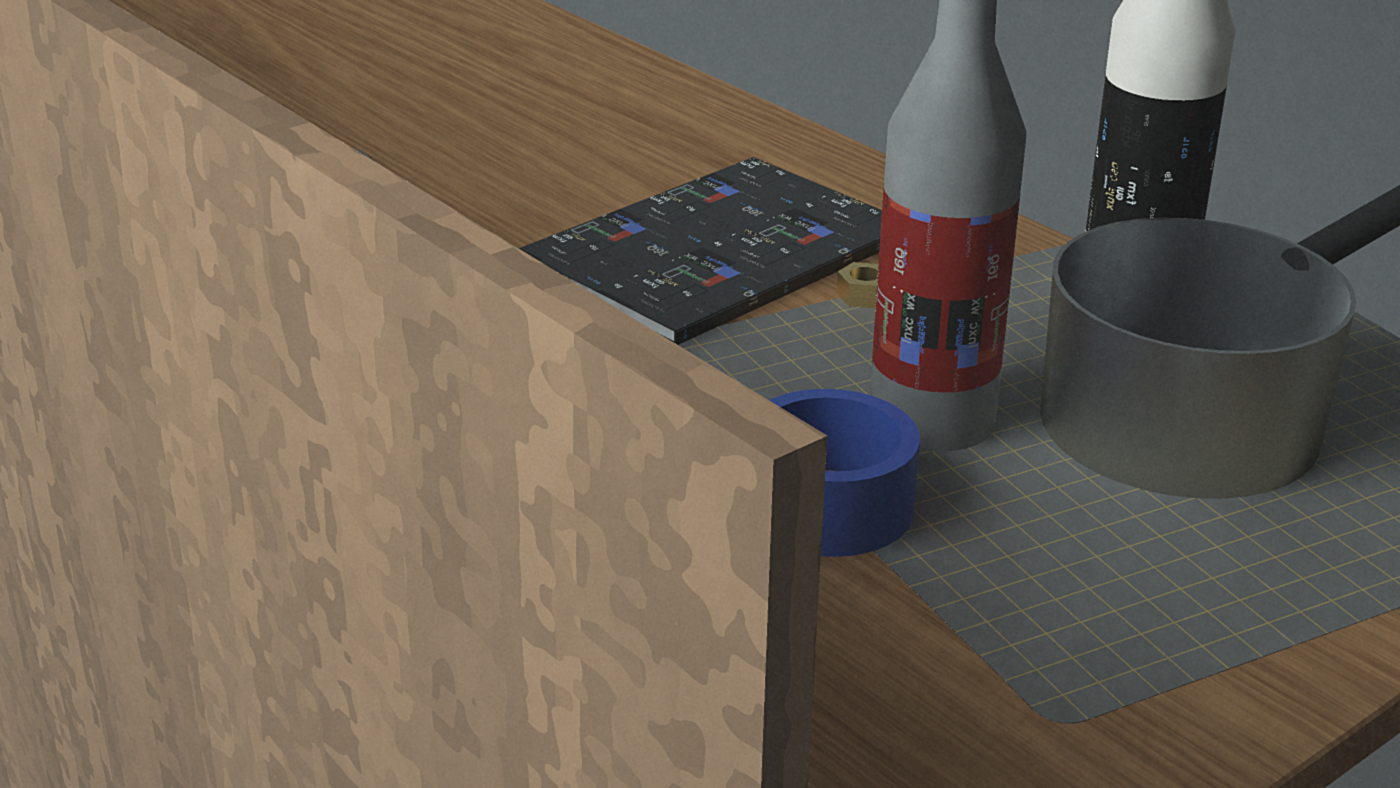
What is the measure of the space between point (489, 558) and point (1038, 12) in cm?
317.0

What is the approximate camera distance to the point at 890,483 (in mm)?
1000

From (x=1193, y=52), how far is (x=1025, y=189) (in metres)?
1.79

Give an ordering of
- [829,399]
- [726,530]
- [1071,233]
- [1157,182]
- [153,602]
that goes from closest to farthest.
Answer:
[726,530]
[153,602]
[829,399]
[1157,182]
[1071,233]

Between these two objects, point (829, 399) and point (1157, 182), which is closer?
point (829, 399)

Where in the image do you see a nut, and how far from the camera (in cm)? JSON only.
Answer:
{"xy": [858, 284], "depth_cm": 124.9}

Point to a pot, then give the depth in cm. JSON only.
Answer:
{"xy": [1198, 394], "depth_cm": 103.0}

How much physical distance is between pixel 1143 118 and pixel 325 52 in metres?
0.77

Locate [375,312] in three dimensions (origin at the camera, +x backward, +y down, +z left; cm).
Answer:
(-67.8, -2.9, 11.6)

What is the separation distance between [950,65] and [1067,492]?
250mm

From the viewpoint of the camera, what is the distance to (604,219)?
134.4 centimetres

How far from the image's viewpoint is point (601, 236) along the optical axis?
1321mm

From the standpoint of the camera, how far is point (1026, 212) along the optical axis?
9.414ft

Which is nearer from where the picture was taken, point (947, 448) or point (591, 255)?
point (947, 448)

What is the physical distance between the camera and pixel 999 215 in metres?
1.03

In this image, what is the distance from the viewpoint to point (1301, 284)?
113.2 cm

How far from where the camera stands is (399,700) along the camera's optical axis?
77.6cm

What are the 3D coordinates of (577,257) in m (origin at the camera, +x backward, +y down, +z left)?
(-1.292, -0.093, 0.084)

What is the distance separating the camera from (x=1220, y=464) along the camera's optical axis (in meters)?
1.05
